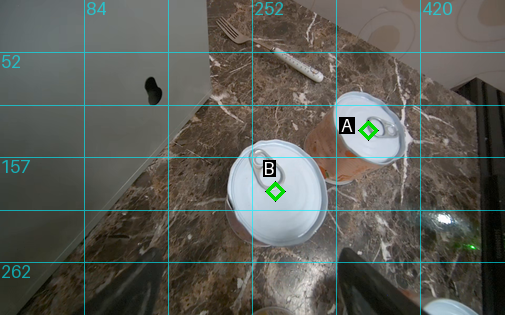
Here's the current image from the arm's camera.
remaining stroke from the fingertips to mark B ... 4.4 centimeters.
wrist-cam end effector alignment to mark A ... 11.3 centimeters to the right; 3.4 centimeters up.
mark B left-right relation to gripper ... Right.
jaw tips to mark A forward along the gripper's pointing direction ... 9.5 centimeters.
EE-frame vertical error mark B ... 0.9 centimeters up.
